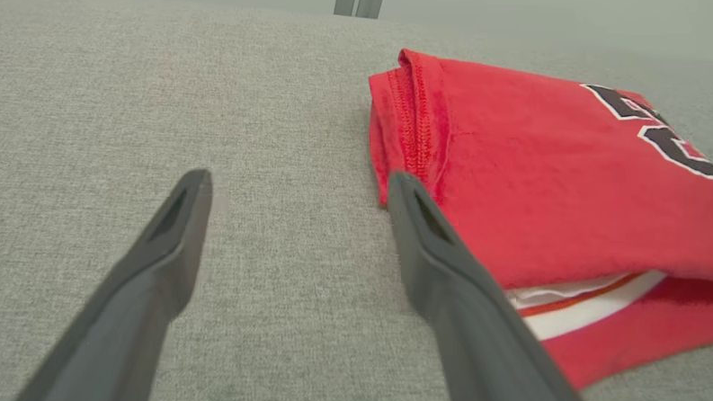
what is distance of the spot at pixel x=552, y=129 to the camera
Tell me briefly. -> Looks like 249 mm.
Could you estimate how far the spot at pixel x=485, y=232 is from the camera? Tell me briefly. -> 202 mm, roughly.
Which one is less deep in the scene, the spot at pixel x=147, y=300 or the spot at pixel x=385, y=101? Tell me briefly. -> Looks like the spot at pixel x=147, y=300.
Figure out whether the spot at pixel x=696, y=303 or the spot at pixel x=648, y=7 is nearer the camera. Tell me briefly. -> The spot at pixel x=696, y=303, by the look of it.
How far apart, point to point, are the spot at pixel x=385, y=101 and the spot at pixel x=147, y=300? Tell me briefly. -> Somewhere around 198 mm.
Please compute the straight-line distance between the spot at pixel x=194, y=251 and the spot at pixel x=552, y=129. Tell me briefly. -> Roughly 217 mm in a straight line.
